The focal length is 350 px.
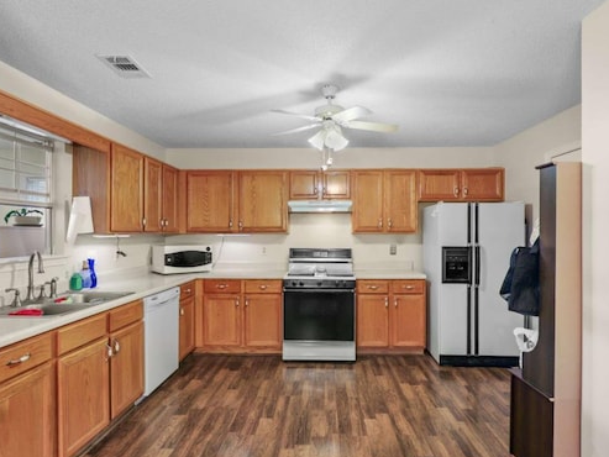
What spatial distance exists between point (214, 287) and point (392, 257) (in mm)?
2282

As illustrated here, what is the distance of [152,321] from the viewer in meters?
3.04

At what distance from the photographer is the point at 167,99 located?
2.97 m

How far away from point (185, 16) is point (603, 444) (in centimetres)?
299

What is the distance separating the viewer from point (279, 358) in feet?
13.1

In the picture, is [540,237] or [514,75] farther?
[514,75]

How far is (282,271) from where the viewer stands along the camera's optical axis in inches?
180

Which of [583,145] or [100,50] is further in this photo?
[100,50]

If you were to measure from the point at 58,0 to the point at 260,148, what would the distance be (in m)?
2.94

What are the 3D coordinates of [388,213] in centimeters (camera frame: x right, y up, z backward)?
(104, 19, -434)

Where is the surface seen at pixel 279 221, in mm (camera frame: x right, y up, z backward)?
(-307, 83, -4375)

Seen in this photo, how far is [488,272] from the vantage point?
3.73m

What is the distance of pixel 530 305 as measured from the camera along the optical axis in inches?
79.4

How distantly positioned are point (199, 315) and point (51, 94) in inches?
101

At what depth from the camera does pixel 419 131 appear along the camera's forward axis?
12.6ft

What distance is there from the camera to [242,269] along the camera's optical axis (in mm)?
4629

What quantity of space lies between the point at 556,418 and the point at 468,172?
302 cm

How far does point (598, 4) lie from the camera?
1.73 metres

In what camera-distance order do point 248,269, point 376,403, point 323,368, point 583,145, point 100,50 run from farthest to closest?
1. point 248,269
2. point 323,368
3. point 376,403
4. point 100,50
5. point 583,145

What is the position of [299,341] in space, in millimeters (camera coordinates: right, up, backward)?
(-54, -1262, -3879)

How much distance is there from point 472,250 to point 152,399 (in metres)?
3.43

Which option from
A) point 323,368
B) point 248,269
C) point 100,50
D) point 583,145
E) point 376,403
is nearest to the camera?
point 583,145

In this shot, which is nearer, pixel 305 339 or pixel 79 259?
pixel 79 259
